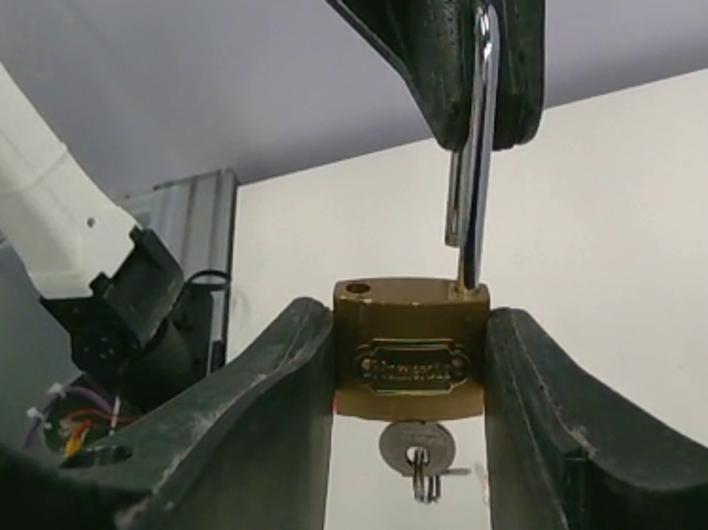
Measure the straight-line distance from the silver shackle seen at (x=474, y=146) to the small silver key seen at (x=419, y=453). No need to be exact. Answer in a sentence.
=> The straight-line distance between the silver shackle seen at (x=474, y=146) and the small silver key seen at (x=419, y=453) is 6 centimeters.
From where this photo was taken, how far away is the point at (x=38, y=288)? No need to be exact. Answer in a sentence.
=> The distance between the lens and the point at (x=38, y=288) is 52 centimeters.
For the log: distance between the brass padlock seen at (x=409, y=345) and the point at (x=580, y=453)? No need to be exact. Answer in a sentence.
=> The brass padlock seen at (x=409, y=345) and the point at (x=580, y=453) sit about 7 centimeters from each other.
